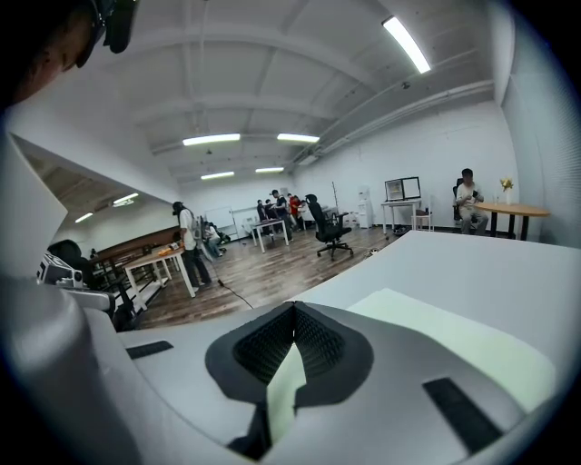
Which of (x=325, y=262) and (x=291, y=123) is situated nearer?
(x=325, y=262)

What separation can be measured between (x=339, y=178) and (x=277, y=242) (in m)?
2.968

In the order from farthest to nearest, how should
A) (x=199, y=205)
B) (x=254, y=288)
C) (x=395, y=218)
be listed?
(x=199, y=205) > (x=395, y=218) > (x=254, y=288)

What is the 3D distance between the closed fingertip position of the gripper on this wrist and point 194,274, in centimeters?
248.3

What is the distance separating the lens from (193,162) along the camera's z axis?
149.24 inches

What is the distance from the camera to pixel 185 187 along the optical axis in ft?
15.736

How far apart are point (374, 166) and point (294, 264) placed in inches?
131.61

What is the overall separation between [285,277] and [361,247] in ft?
5.113

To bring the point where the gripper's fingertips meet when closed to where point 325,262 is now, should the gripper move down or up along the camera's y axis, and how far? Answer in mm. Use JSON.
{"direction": "down", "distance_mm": 403}

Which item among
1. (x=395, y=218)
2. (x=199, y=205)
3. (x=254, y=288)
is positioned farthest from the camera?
(x=199, y=205)

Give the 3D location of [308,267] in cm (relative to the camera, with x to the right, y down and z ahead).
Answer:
(22.7, 52.8, 215.1)

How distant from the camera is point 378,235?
9.490ft

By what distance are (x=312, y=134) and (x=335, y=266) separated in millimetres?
4406

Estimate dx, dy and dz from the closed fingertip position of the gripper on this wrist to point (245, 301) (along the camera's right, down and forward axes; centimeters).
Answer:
(-57.1, 75.5, 139.4)

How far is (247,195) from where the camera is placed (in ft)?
18.590

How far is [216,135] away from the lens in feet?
7.290

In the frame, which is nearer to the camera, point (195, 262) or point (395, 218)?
point (195, 262)

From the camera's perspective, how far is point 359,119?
9.866ft

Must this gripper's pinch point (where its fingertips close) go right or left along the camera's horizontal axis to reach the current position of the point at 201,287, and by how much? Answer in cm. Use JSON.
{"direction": "left", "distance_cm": 154.8}

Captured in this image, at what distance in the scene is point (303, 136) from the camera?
3.120 meters

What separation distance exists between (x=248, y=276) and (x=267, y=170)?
4.594 meters

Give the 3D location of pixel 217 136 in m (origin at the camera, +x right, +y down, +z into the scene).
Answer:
(-1.564, -1.998, 2.253)

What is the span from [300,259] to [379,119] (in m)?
3.571

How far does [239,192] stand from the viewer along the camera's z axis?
18.180 ft

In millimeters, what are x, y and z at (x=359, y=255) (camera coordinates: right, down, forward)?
(1091, 357, 2172)

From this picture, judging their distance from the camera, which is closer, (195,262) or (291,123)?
(195,262)

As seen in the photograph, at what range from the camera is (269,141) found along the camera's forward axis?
12.635 feet
